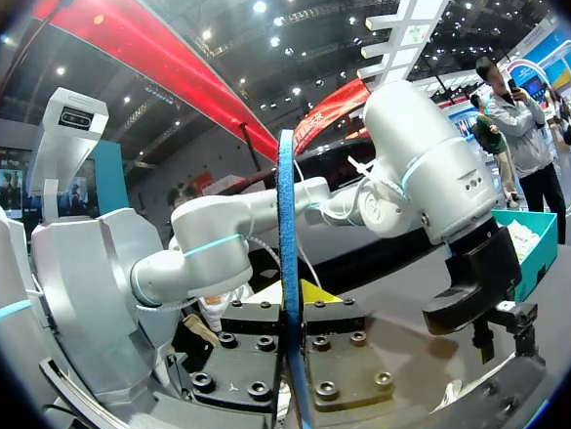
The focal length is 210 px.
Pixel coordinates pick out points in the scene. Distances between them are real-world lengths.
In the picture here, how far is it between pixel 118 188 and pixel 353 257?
3092 mm

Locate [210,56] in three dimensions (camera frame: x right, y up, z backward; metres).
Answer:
(-1.983, 4.018, -3.906)

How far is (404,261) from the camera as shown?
240.7 cm

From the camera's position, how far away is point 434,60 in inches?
170.63

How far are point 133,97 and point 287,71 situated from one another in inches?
178.72

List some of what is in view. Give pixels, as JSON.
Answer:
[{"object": "insole", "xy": [288, 275]}]

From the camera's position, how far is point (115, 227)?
394 millimetres

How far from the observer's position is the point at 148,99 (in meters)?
4.143

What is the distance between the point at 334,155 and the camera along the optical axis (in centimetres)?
255.1

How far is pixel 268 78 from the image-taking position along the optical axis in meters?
5.189

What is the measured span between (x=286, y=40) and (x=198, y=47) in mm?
2275

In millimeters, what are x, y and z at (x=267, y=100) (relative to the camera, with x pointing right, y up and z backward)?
(-601, 3713, -6012)

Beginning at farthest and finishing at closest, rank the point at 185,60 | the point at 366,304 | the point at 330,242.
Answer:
the point at 185,60 → the point at 330,242 → the point at 366,304

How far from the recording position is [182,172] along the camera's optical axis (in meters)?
6.453

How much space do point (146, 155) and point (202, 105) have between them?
315.0cm

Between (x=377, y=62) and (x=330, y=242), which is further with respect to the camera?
(x=377, y=62)

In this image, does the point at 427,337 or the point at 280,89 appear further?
the point at 280,89

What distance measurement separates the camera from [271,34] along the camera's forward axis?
3.758m
